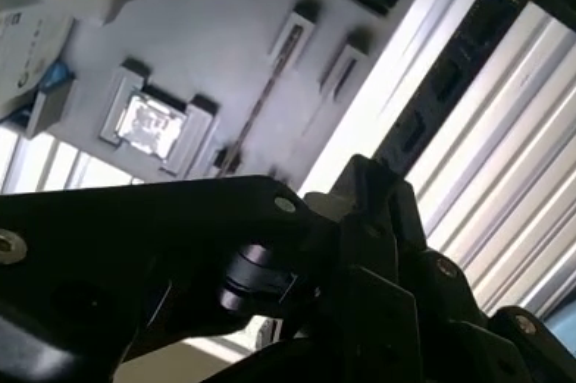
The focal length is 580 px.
the square silver processor at (152,126) grasp width: 0.036 m
the square silver processor at (152,126) distance from lens: 0.369 m
